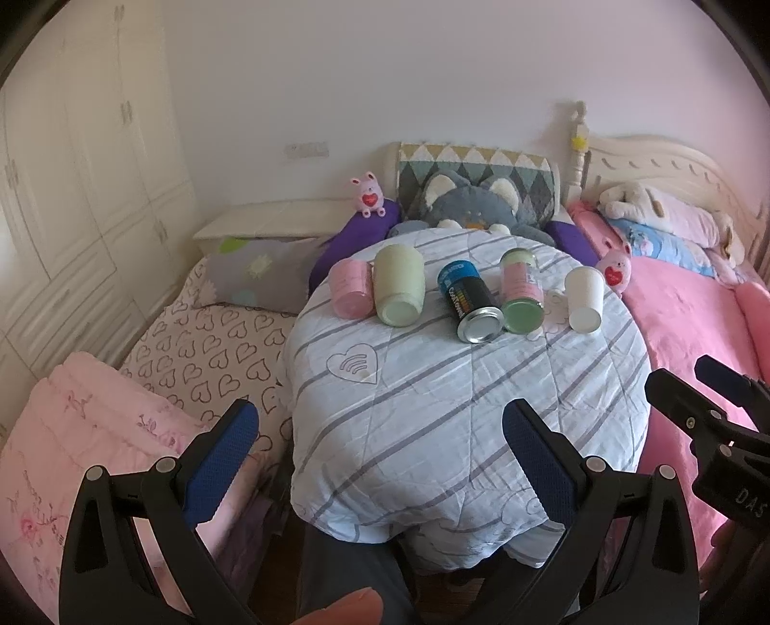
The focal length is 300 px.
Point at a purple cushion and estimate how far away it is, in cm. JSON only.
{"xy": [359, 233], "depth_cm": 94.3}
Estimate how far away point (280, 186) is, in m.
1.52
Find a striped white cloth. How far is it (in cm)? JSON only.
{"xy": [399, 443], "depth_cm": 28.0}
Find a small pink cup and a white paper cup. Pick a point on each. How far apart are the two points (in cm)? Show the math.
Small pink cup: pixel (351, 287), depth: about 39.9 cm
White paper cup: pixel (583, 283), depth: about 36.2 cm
Gap across the image: about 34.2 cm
Depth gap = 39.9 - 36.2 = 3.7 cm
Straight-line distance = sqrt(gap across the image^2 + depth gap^2) = sqrt(34.2^2 + 3.7^2) = 34.4 cm
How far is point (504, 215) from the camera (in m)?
0.97
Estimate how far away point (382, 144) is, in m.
1.24
